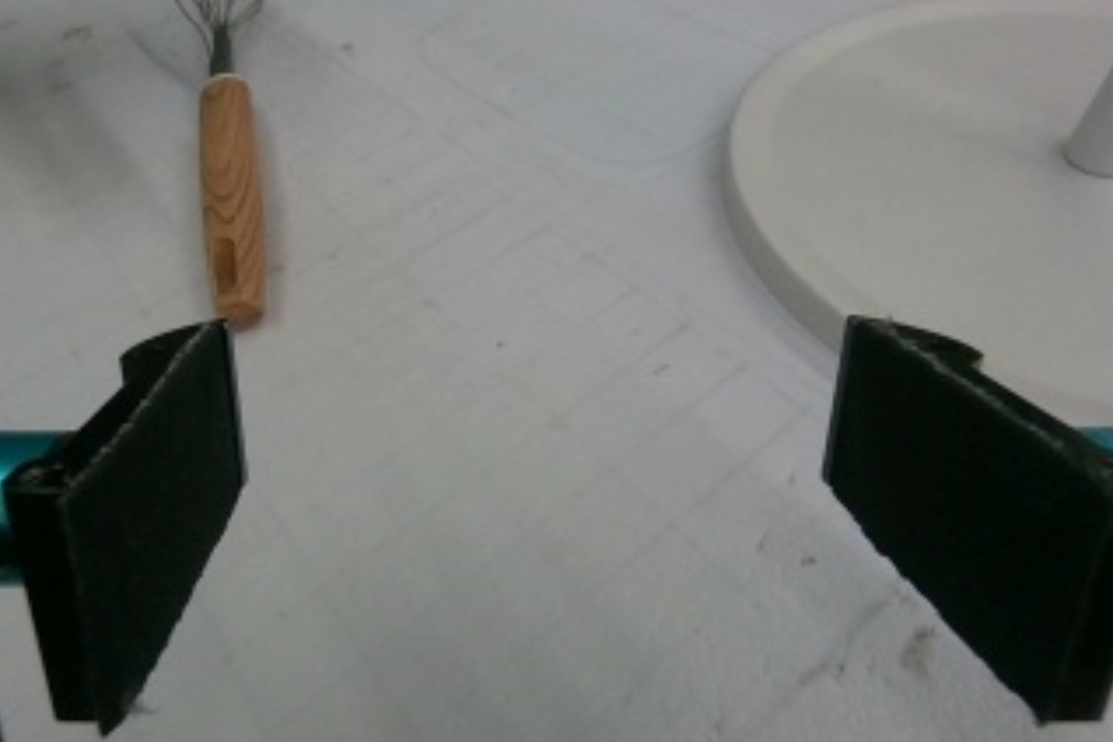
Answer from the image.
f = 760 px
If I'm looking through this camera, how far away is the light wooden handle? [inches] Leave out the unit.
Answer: 10.3
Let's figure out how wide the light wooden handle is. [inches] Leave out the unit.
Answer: 0.7
